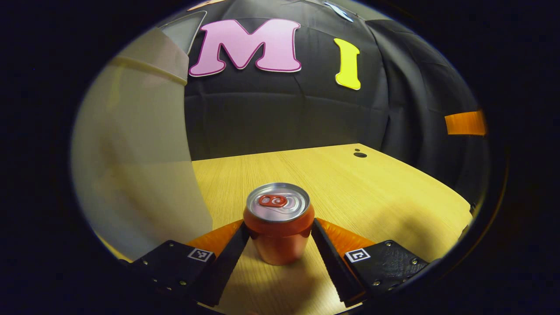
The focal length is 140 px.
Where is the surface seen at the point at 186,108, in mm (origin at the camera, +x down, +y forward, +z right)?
(-202, 349, -306)

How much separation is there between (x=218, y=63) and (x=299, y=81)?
281mm

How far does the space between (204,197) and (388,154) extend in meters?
0.957

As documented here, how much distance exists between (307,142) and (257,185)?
0.314 metres

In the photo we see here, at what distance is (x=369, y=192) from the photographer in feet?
0.934

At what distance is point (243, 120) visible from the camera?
43.7 cm

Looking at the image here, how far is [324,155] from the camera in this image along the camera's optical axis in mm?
500

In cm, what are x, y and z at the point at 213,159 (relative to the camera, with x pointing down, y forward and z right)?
(-1.8, 48.3, -25.0)

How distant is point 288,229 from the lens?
0.333ft

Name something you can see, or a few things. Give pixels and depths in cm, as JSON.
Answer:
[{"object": "counter", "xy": [372, 192], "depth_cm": 28.2}, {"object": "pop can", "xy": [278, 222], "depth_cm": 10.1}]

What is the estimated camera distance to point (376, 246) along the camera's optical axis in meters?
0.064

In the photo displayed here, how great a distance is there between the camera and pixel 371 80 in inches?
17.45

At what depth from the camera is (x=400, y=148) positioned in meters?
0.640

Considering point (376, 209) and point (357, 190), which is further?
point (357, 190)

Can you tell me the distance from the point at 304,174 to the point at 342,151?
26.3cm

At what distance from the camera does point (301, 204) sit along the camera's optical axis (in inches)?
4.55

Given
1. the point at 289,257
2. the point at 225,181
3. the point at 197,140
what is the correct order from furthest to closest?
the point at 197,140, the point at 225,181, the point at 289,257
